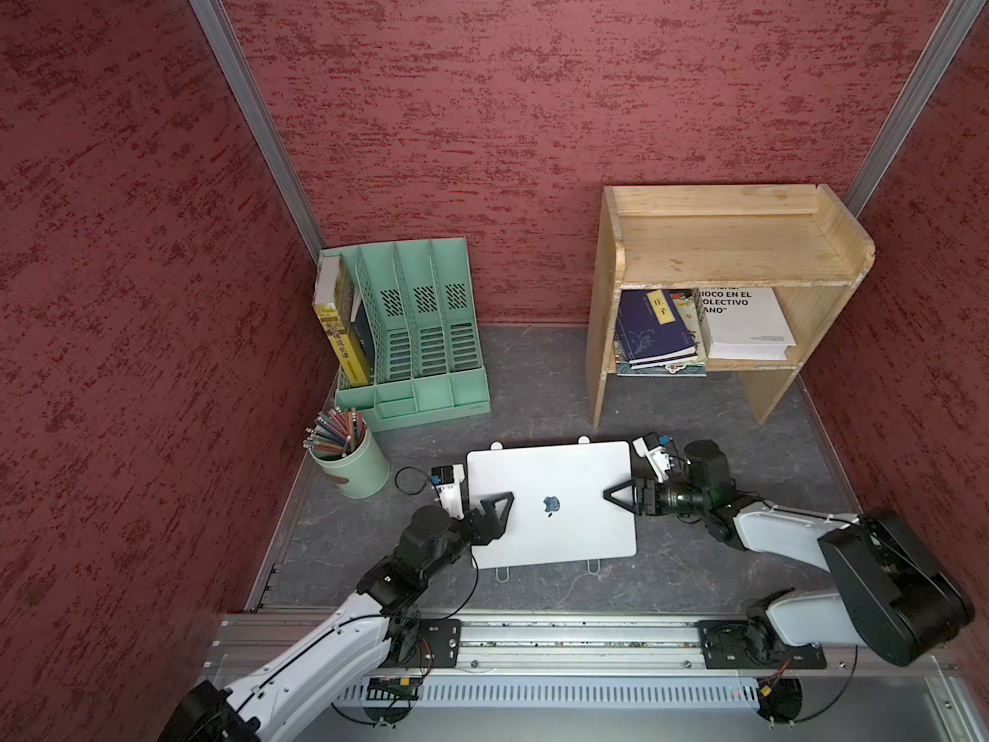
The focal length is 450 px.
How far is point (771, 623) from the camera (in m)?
0.643
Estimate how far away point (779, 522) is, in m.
0.582
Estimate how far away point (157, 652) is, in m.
0.648
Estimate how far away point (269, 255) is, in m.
0.892
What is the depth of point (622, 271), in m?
0.685
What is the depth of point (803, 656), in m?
0.746
